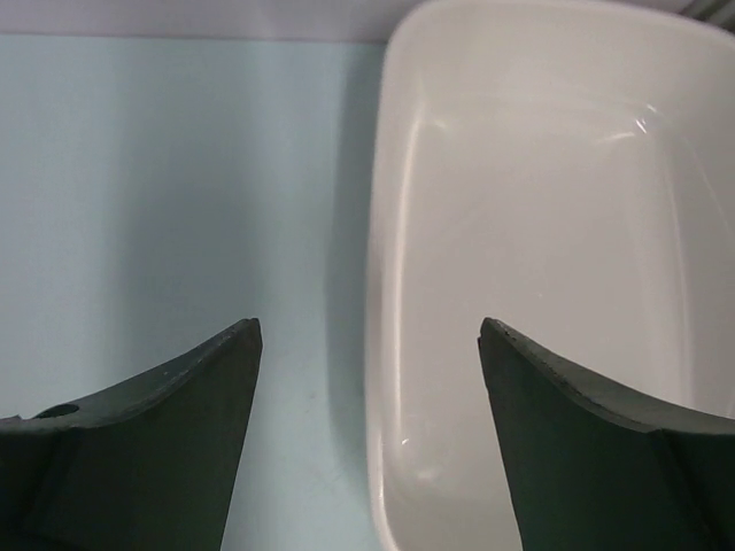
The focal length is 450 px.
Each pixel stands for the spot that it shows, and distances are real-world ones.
Measured point to point, point (585, 497) and point (123, 63) are 15.2 in apart.
Measured point to point, point (253, 101) and point (563, 282) are 11.0 in apart.
Measured point to point, point (310, 328) and point (679, 49) are 13.3 in apart.
Point (123, 63) sits 13.0 in from the camera.
Between point (292, 450) and point (585, 497), the nearer to the camera turns out to be point (585, 497).
Point (310, 328) has a depth from the camera of 12.6 in.
